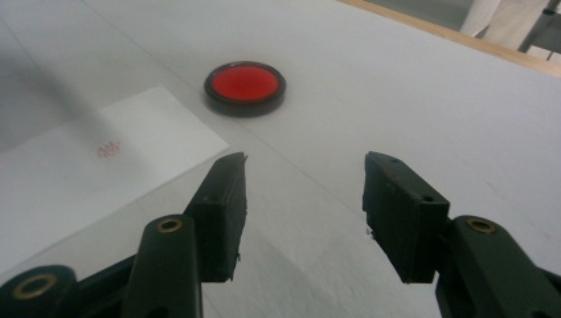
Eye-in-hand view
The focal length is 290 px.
Give an estimate of the distance between the paper at [85, 172] and point [406, 27]. Roughly is fine.
39 cm

Which of these is closer to the viewer: the paper at [85, 172] or point [406, 27]?
The paper at [85, 172]

In this picture, how far from the camera is point [528, 51]? Roughly is fine.
130 cm

Estimate how far from the lens point [176, 29] is. Roughly is fine.
34 cm

Please compute the straight-line distance between point [176, 29] and point [306, 133]. Roughly is fine.
23 cm

